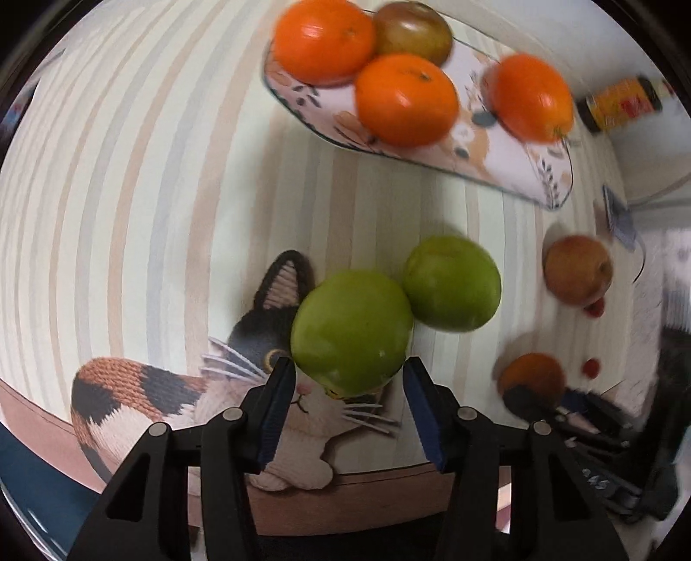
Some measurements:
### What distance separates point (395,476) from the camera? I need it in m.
0.170 meters.

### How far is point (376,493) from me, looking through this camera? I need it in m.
0.167 meters.

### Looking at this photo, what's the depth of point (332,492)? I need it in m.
0.160 meters.

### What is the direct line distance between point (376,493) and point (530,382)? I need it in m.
0.146 meters.

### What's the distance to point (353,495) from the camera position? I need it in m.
0.163 meters.

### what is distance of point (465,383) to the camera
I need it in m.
0.177 meters.

